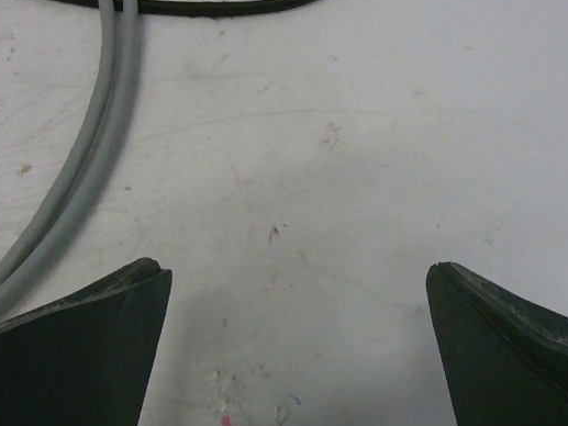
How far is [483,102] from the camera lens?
23.9 cm

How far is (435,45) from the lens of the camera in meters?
0.251

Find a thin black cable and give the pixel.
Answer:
[207,4]

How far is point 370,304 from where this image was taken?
19.2 cm

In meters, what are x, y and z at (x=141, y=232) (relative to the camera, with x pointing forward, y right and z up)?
(0.196, -0.058, -0.008)

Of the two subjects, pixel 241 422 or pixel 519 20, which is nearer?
pixel 241 422

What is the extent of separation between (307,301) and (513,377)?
0.350ft

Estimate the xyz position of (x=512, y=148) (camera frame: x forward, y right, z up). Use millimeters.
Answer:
(229, 113, 32)

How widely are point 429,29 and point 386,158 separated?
88mm

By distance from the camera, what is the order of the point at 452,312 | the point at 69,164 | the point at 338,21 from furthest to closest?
the point at 338,21, the point at 69,164, the point at 452,312

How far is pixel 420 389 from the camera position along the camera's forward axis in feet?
0.593

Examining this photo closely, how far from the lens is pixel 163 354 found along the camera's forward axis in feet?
0.586

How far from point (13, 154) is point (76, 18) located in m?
0.077

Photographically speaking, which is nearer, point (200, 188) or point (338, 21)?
point (200, 188)

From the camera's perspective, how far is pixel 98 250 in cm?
19.1

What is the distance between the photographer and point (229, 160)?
21.2 cm

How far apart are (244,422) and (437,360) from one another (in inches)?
3.08

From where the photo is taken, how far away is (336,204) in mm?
209
